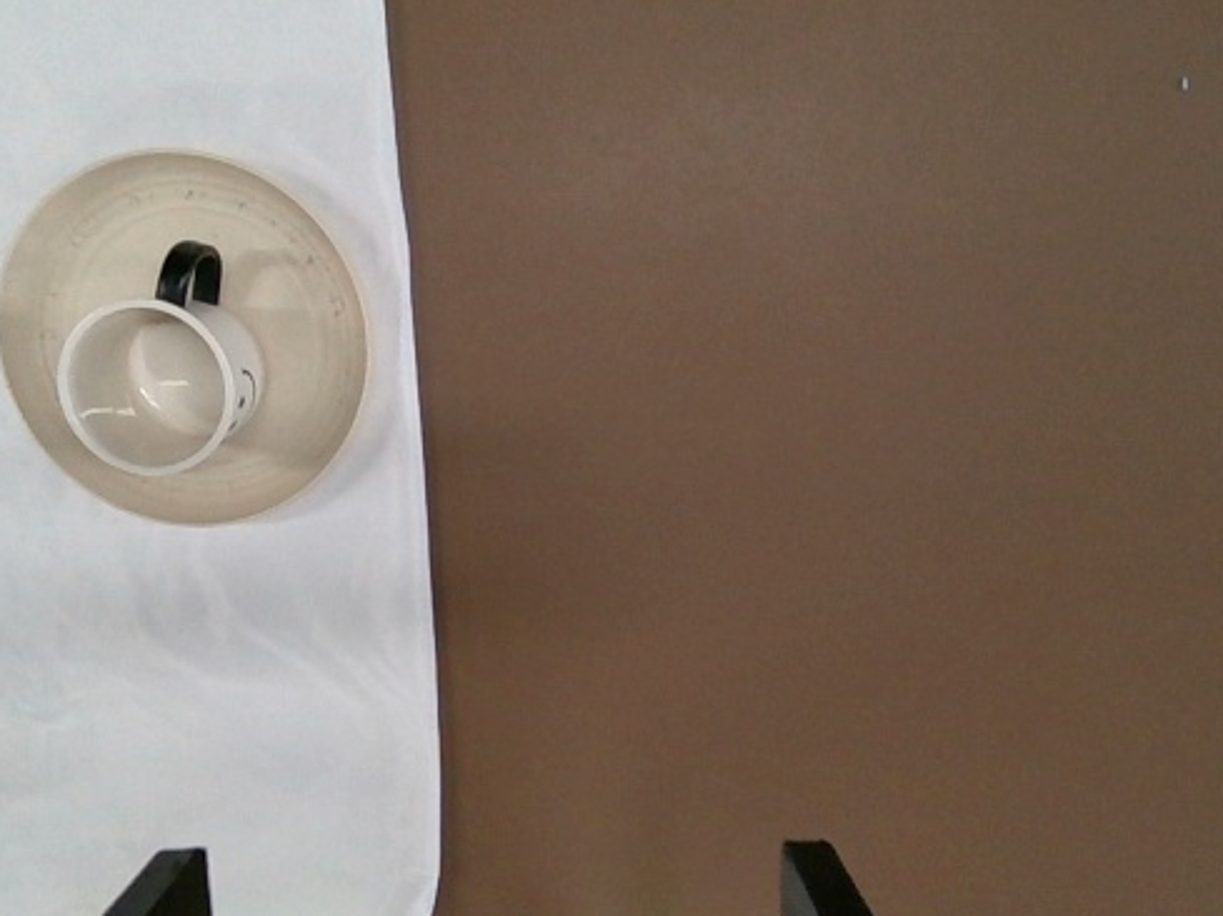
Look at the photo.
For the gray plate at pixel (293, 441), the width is 22.6 centimetres.
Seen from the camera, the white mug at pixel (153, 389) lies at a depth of 60.2 centimetres.
